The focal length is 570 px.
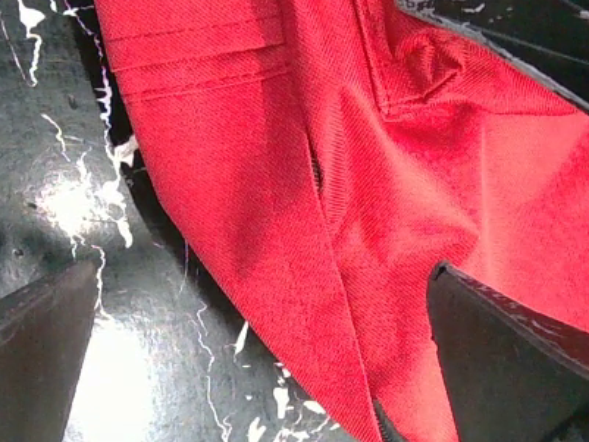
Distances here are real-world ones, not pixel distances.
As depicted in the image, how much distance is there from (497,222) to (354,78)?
0.345 ft

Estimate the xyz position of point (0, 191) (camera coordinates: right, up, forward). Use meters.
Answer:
(-0.104, 0.010, 0.196)

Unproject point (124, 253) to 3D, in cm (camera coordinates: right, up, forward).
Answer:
(-6.7, -1.3, 22.1)

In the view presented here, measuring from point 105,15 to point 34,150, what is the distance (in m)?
0.055

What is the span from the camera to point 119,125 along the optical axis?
21.9 cm

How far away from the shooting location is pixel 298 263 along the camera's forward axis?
0.204 m

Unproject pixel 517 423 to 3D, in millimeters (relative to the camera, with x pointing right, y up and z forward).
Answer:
(38, -34, 100)

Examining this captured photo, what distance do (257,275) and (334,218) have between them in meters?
0.035

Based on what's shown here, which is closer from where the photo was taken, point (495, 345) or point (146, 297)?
point (495, 345)

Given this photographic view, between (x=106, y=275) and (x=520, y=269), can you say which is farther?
(x=520, y=269)

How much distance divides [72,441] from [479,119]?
19.4cm

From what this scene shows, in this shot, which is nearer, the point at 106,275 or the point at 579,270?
the point at 106,275

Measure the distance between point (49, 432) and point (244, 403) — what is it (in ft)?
0.466

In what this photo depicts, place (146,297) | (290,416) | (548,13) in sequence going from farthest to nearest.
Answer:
(290,416) → (146,297) → (548,13)

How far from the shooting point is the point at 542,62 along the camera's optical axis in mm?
158

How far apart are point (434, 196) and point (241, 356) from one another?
11.0 cm

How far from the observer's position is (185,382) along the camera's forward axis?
237 mm

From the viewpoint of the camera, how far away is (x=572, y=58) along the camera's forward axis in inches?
6.04

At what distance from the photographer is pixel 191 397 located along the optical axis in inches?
9.39

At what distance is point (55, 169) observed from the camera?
20.6cm

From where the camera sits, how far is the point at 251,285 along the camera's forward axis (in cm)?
21.1

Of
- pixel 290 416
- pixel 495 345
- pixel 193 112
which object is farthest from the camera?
pixel 290 416

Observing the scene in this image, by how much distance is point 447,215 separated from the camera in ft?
0.681
